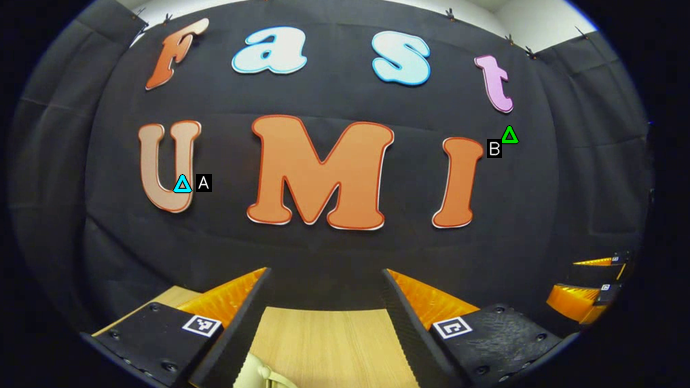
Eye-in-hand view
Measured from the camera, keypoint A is 0.518 m away.
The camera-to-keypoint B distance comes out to 0.636 m.
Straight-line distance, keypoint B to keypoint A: 1.159 m.
